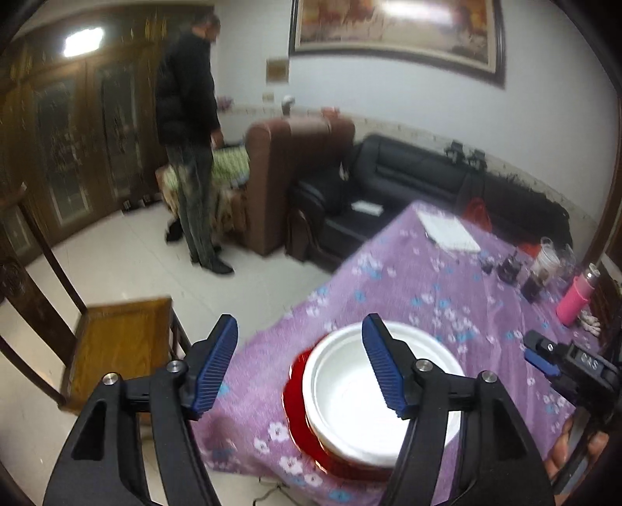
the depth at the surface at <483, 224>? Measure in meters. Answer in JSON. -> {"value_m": 0.906}
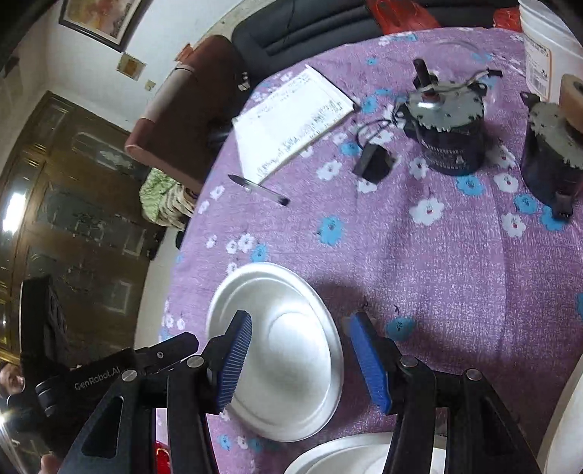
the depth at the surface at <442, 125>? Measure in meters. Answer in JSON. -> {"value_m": 0.113}
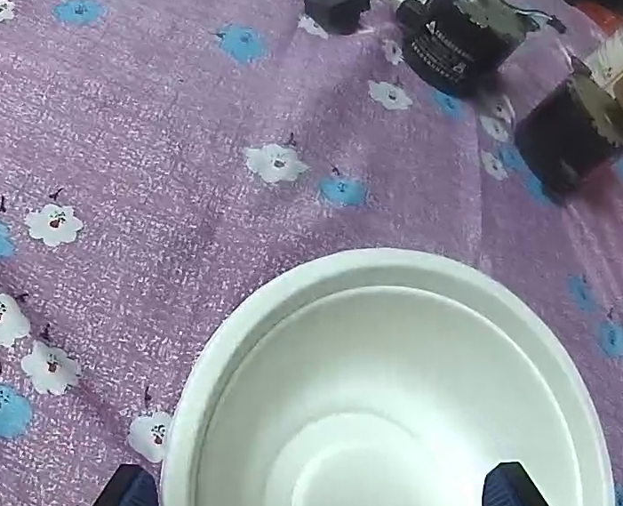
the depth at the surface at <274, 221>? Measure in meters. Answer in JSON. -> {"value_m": 0.218}
